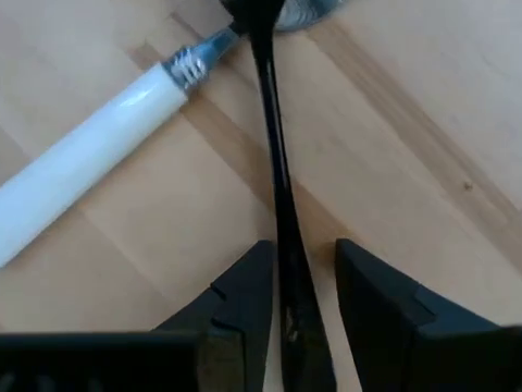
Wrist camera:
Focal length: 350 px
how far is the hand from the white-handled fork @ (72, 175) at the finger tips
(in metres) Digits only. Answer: 0.072
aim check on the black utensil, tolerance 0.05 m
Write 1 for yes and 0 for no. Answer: 1
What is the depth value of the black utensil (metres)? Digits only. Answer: 0.098
